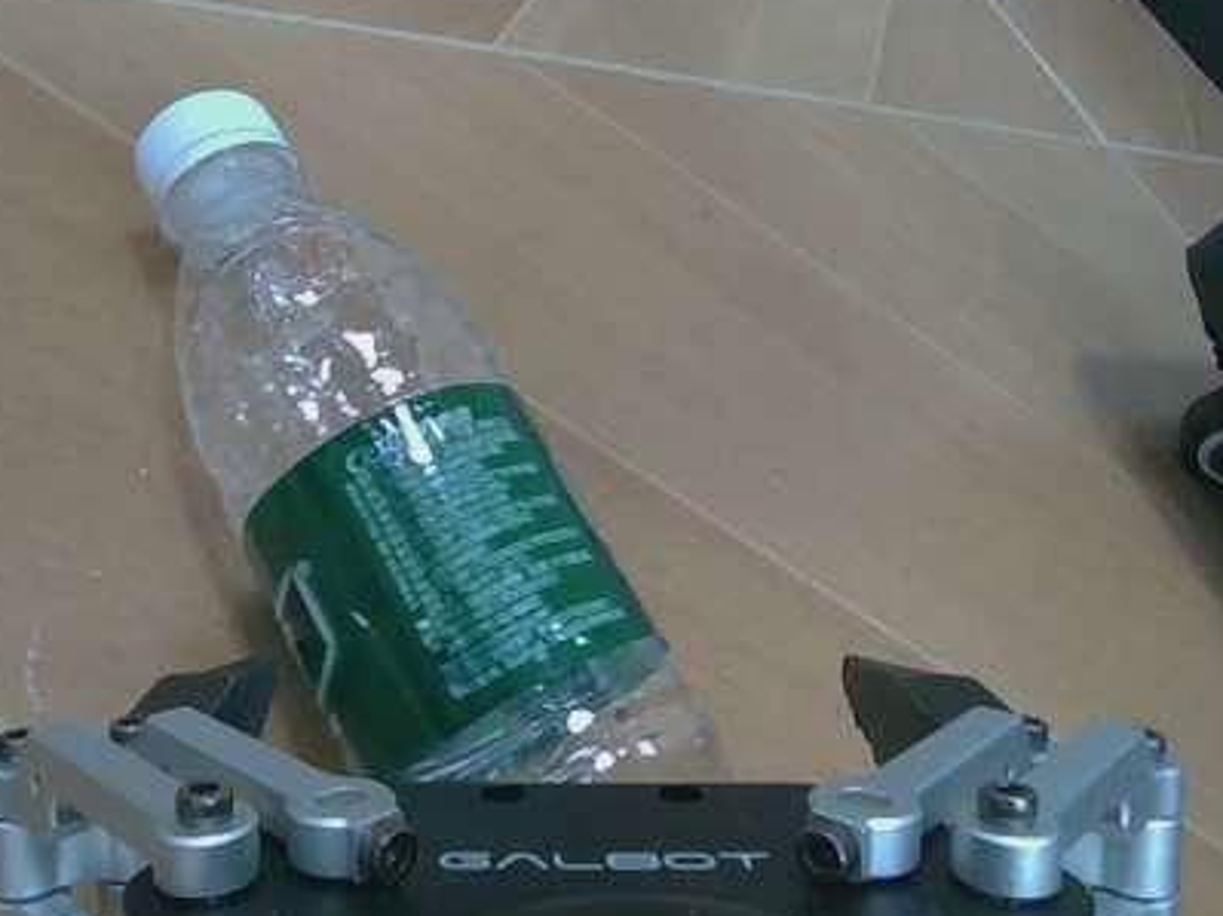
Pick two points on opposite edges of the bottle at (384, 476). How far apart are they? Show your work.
Physical span ≈ 5.3 cm
Edges: (251, 556), (516, 397)
Span in pixels = √((516 - 251)² + (556 - 397)²) = 309 px
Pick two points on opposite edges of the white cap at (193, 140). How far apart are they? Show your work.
Physical span ≈ 3.0 cm
Edges: (136, 169), (263, 107)
Span in pixels = √((263 - 136)² + (169 - 107)²) = 141 px
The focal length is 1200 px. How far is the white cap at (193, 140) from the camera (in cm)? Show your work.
Depth = focal length · physical span / span in pixels = 1200 · 3.0 / 141 = 25.5 cm
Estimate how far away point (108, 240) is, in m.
0.28
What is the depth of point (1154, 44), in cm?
78.0
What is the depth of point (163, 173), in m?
0.25
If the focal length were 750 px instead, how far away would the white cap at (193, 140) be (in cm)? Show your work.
Depth = focal length · physical span / span in pixels = 750 · 3.0 / 141 = 16.0 cm
